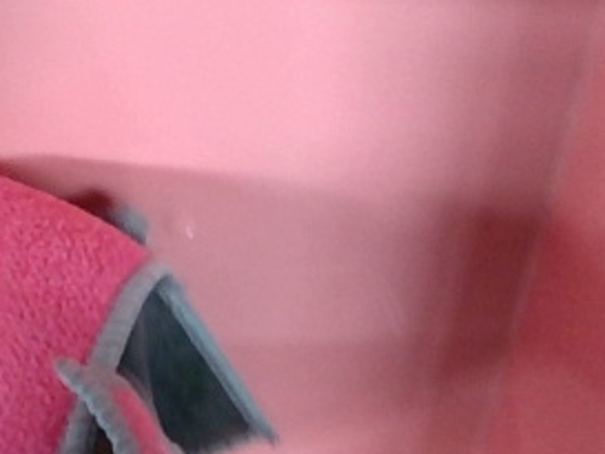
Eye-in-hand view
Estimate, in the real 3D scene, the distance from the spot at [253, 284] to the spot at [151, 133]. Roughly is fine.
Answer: 6 centimeters
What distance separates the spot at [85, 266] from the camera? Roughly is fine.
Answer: 20 centimeters
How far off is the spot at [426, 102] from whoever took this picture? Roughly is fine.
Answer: 24 centimeters
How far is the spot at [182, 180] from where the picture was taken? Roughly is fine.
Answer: 25 centimeters
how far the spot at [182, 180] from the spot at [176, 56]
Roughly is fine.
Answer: 4 centimeters
